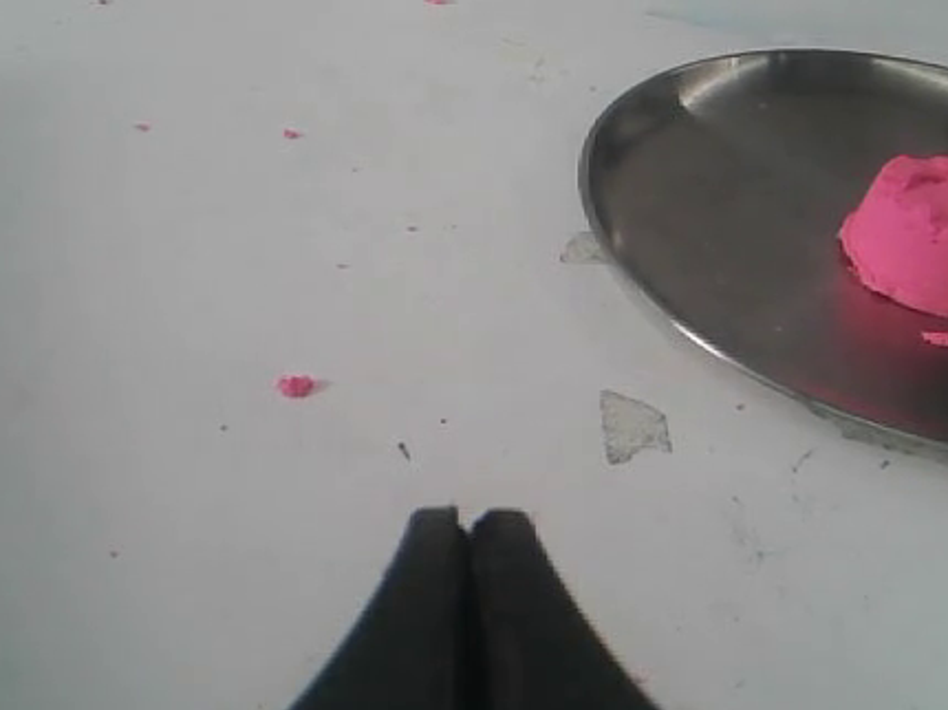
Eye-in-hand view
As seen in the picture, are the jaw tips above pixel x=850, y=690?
yes

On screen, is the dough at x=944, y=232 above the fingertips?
yes

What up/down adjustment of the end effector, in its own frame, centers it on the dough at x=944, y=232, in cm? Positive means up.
-4.1

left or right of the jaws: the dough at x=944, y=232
right

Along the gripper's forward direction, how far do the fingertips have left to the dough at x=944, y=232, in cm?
26.6

